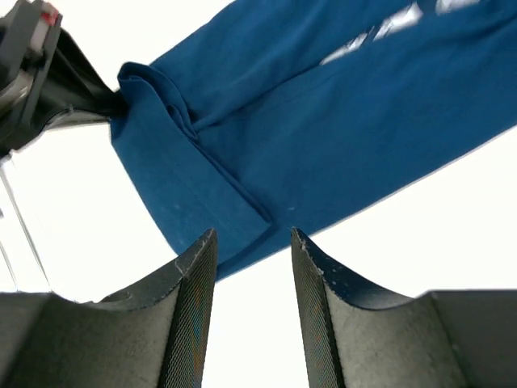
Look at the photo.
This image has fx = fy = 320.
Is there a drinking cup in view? No, there isn't one.
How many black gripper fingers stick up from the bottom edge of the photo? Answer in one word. Two
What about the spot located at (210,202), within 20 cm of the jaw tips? yep
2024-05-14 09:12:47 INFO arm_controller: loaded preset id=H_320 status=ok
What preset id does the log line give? The preset id in the log line is H_320.
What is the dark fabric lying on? The dark blue fabric is lying on a white surface.
